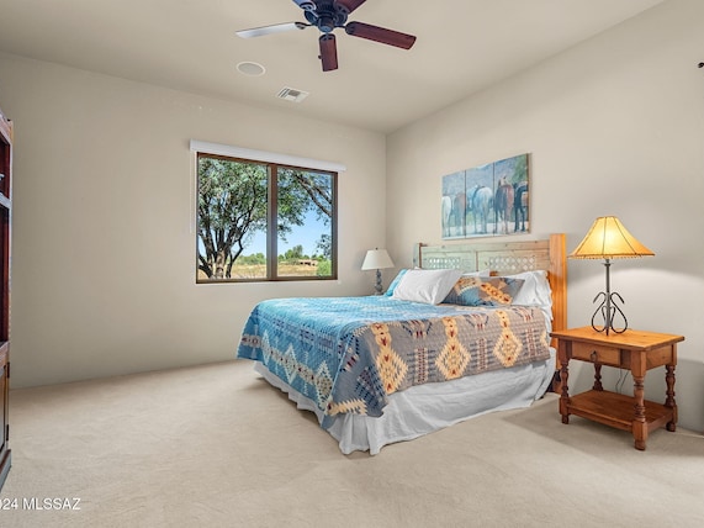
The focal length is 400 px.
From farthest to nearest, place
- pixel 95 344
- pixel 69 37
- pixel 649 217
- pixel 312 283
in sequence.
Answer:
1. pixel 312 283
2. pixel 95 344
3. pixel 69 37
4. pixel 649 217

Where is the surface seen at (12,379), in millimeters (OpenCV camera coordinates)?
(-2833, 965, 3477)

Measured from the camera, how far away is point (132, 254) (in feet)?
12.9

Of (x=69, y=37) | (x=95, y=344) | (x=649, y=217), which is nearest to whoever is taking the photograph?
(x=649, y=217)

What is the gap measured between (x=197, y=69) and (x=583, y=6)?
3117mm

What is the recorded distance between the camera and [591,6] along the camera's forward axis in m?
2.67

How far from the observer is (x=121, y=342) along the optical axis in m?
3.87

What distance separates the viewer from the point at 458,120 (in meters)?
4.27

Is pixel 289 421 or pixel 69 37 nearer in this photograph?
pixel 289 421

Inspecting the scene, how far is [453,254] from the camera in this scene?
168 inches

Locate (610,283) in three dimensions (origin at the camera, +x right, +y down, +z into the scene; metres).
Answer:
(1.92, 0.14, 2.90)

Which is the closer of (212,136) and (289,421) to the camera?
(289,421)

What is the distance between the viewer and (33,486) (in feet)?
6.41

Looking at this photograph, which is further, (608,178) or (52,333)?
(52,333)

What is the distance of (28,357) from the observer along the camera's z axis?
11.5 ft

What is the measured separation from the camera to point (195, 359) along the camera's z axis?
165 inches

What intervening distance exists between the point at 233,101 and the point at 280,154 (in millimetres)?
721

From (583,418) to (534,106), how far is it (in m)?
2.56

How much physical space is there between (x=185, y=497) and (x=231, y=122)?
3.67 metres

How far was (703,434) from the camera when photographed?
2.35m

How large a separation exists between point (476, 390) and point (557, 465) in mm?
732

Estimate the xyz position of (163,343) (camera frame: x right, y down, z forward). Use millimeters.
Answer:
(-1862, 787, 4052)

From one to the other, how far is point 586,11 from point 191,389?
4129 millimetres
